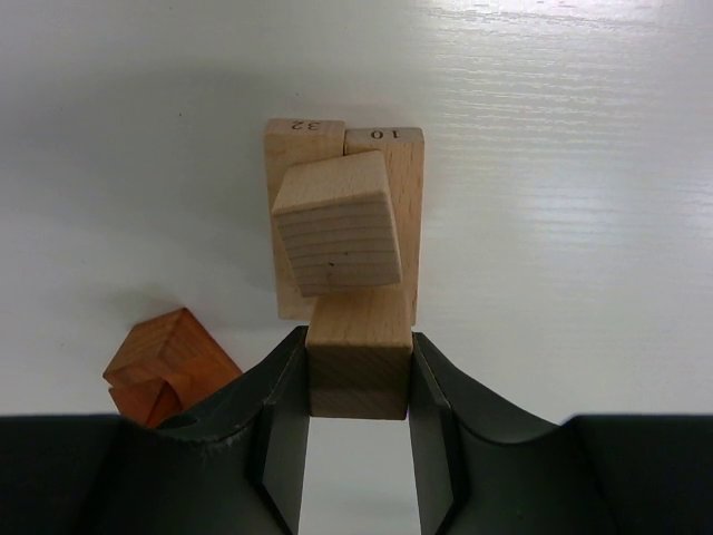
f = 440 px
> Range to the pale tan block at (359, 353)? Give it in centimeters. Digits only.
12.2
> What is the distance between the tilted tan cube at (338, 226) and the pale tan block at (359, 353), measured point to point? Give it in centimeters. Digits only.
3.6
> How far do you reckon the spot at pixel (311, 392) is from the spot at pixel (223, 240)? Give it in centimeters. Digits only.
7.3
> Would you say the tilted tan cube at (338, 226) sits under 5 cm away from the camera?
no
